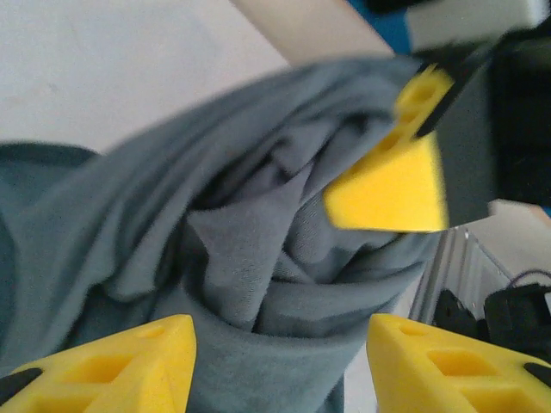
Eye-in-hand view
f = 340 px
Prompt: Is 1.4 cm more than the distance from the fingertips to the twisted wad @ (258,257)?
Response: no

